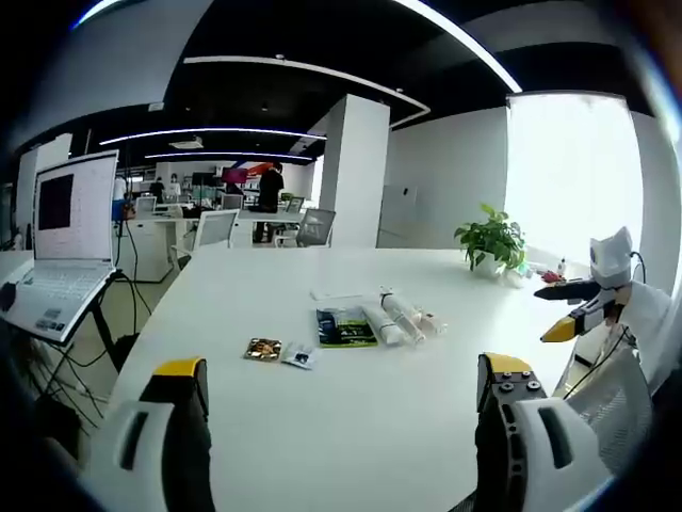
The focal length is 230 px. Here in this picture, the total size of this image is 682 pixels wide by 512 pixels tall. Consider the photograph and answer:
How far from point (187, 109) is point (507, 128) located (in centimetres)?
520.5

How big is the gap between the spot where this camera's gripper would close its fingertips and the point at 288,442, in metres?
0.207

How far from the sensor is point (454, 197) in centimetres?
273.9

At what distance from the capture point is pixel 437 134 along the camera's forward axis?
9.562 ft

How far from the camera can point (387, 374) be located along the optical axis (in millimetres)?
345

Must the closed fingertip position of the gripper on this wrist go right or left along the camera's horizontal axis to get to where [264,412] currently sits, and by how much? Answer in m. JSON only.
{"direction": "left", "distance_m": 0.108}

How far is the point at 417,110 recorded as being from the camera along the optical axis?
3.031 meters

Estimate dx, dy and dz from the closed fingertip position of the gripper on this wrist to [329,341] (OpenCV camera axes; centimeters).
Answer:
(-2.8, 12.2, 30.4)

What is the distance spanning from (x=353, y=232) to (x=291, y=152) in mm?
3737

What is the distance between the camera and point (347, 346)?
0.420 m

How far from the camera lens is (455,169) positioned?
8.800ft

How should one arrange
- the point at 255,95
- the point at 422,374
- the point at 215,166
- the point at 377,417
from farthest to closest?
the point at 215,166
the point at 255,95
the point at 422,374
the point at 377,417

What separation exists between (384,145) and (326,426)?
3365mm

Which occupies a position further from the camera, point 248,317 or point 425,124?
point 425,124

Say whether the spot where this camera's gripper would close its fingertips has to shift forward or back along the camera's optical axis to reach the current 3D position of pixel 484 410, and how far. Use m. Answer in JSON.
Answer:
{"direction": "back", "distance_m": 0.057}

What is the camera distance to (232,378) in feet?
0.949

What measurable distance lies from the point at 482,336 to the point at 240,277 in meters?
0.750

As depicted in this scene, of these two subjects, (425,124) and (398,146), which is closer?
(425,124)

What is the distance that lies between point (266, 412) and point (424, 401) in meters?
0.236

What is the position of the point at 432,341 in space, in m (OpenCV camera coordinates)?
(0.194, 0.191, 0.448)

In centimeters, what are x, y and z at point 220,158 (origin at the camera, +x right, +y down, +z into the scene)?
(-329.9, -257.2, 486.4)

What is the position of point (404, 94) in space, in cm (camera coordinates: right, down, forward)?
(87.1, -236.1, 258.1)

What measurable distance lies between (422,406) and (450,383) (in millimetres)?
81

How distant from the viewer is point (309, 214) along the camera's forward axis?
2.455 metres

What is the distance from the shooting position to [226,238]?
1792mm

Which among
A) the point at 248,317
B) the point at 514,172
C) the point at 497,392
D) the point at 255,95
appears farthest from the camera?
the point at 255,95

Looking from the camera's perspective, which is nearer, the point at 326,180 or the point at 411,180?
the point at 326,180
